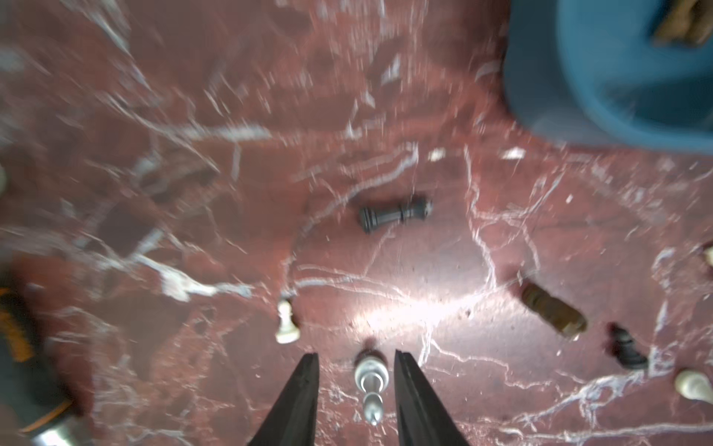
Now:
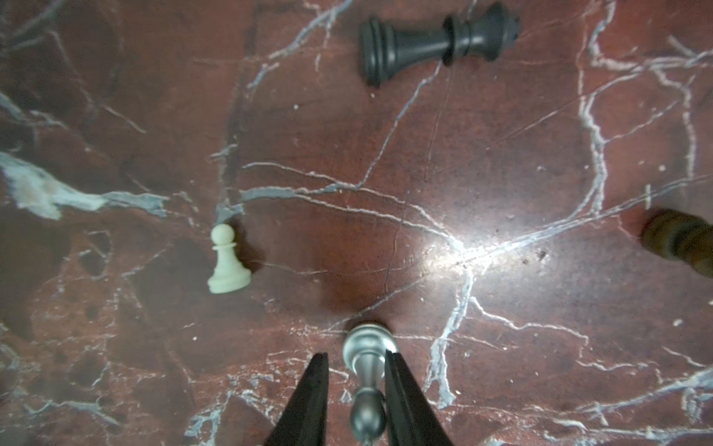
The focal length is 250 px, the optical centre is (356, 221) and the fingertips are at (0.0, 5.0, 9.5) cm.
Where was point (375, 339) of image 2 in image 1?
[375, 366]
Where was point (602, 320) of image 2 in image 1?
[513, 353]
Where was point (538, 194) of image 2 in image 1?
[459, 279]
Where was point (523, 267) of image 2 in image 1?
[459, 321]
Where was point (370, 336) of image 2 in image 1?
[371, 364]
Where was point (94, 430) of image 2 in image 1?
out of view
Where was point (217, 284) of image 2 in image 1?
[279, 337]
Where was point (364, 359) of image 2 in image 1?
[368, 378]
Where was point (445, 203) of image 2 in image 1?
[409, 286]
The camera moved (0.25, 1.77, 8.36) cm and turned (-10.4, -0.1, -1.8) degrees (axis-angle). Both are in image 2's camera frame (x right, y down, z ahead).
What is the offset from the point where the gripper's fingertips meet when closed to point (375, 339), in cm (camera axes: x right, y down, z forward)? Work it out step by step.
In image 1: (375, 366)
Lens distortion: small, but non-square pixels can throw off triangulation
Depth ≈ 10.8 cm
Right of the camera ≈ 0.8 cm
Down from the camera ≈ 4.8 cm
Offset = (right, down, depth) - fingertips = (0.8, 4.8, 10.8) - (0.0, 5.0, 9.5) = (0.8, -0.2, 1.3) cm
Would the fingertips close on that exact spot? maybe
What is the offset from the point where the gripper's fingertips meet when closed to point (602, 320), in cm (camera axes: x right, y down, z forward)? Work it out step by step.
In image 1: (513, 353)
Lens distortion: small
Without the rotation = (513, 353) rotated by (10.4, 0.1, 1.8) degrees = (499, 304)
Parallax in x = 499 - 602 = -103 px
Pixels from centre = 499 - 356 = 143 px
Depth = (focal length * move right - pixels from centre * move ahead) / parallax = (250 * 0.25 - 143 * 8.36) / (-103) = (62.5 - 1195.48) / (-103) = -1132.98 / (-103) = 11.0 cm
Right of the camera ≈ 10.9 cm
Down from the camera ≈ 4.1 cm
Offset = (right, down, depth) - fingertips = (10.9, 4.1, 11.0) - (0.0, 5.0, 9.5) = (10.9, -0.9, 1.5) cm
Would the fingertips close on that exact spot? no
